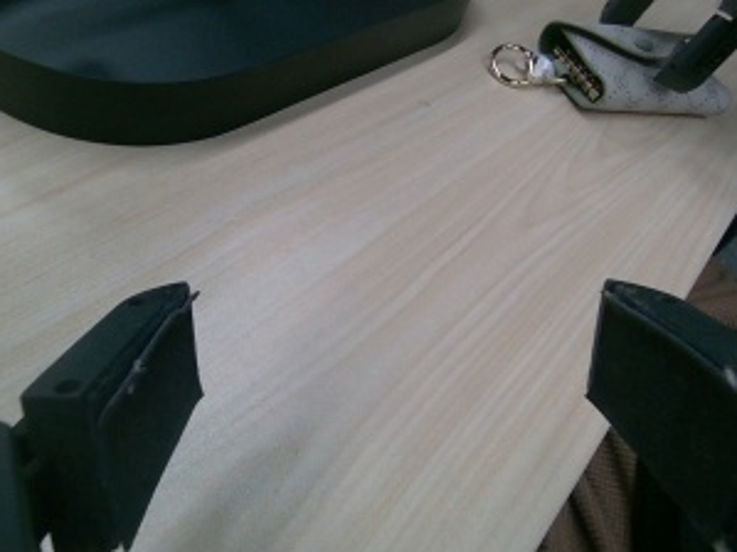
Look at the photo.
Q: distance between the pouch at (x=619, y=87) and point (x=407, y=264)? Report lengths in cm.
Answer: 18.0
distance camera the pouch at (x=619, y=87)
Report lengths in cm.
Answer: 29.8
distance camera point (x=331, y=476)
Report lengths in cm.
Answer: 15.5
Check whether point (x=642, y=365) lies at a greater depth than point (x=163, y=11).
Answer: No
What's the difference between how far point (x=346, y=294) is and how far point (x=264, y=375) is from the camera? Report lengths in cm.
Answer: 2.6
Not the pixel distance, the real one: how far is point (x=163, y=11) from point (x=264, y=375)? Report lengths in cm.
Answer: 19.2
